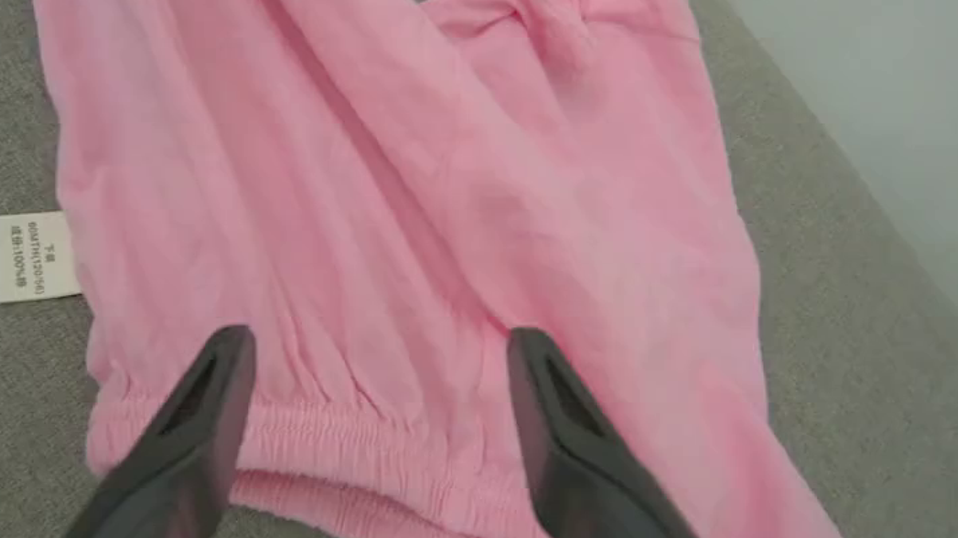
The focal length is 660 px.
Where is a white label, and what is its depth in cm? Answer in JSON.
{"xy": [32, 238], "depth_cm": 19.3}
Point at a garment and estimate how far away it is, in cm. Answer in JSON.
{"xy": [379, 173], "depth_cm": 22.0}
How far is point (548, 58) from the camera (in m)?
0.264
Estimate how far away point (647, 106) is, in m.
0.273
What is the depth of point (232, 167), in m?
0.208
